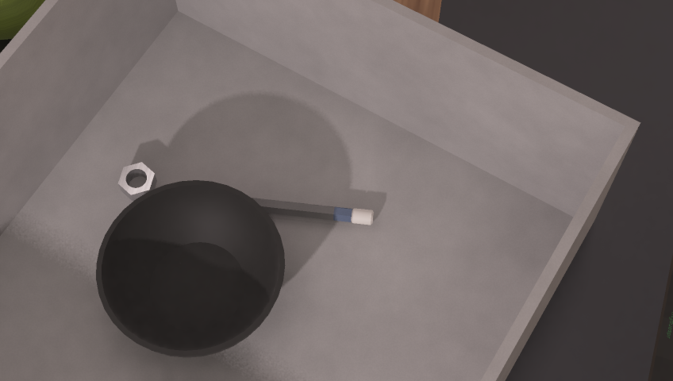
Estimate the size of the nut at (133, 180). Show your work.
Actual size ≈ 2.1 cm
Edge pixels: (120, 188), (151, 171)
Apparent size = √((151 − 120)² + (188 − 171)²) = 35 px
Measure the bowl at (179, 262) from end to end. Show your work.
Actual size ≈ 10.2 cm
Edge pixels: (109, 227), (271, 308)
Apparent size = √((271 − 109)² + (308 − 227)²) = 181 px
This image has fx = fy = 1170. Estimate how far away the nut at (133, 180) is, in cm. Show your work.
Depth = focal length × actual size / apparent size = 1170 × 2.1 / 35 = 70.2 cm
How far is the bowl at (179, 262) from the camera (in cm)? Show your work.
Depth = focal length × actual size / apparent size = 1170 × 10.2 / 181 = 65.9 cm
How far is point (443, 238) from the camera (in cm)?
68.4
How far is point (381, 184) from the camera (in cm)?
70.0
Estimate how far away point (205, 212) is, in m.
0.67
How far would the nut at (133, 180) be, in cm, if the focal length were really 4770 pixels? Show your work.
Depth = focal length × actual size / apparent size = 4770 × 2.1 / 35 = 286.2 cm
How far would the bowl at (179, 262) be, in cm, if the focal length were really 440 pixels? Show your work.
Depth = focal length × actual size / apparent size = 440 × 10.2 / 181 = 24.8 cm
